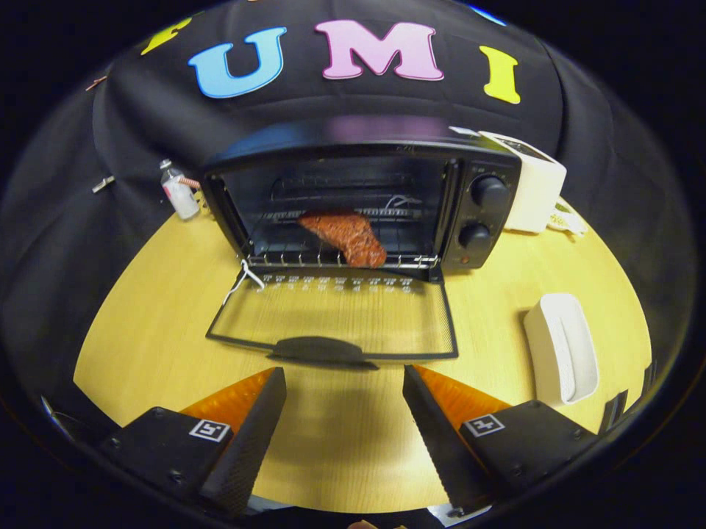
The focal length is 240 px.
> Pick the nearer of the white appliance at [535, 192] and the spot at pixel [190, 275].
white appliance at [535, 192]
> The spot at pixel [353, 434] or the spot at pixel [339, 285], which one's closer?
spot at pixel [353, 434]
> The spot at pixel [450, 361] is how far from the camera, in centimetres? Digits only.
22.2
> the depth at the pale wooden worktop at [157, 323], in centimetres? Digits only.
27.8
